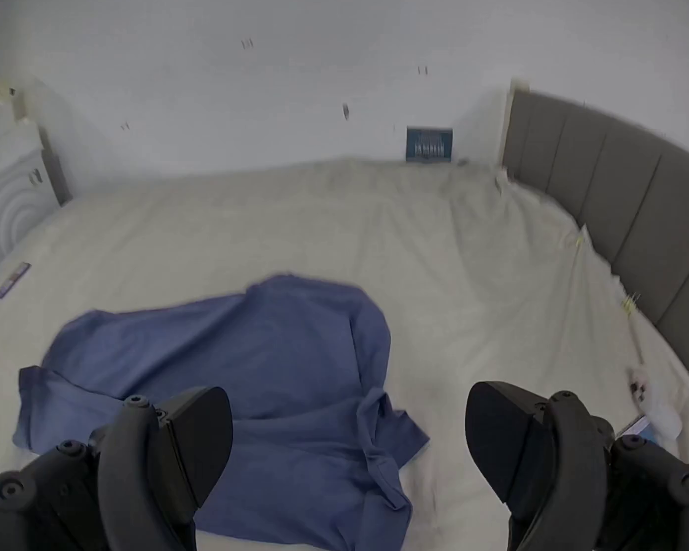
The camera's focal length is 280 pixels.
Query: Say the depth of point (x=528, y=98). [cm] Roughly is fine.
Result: Somewhere near 63 centimeters.
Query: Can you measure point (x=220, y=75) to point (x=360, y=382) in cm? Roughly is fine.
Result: It's about 108 centimeters.
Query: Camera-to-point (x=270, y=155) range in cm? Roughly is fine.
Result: That's 100 centimeters.
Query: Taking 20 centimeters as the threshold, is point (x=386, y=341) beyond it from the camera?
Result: Yes
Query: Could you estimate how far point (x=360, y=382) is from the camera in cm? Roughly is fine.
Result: Its depth is about 32 centimeters.
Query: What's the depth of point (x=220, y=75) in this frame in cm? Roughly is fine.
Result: Around 80 centimeters.
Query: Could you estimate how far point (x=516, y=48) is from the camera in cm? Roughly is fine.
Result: That's 67 centimeters.
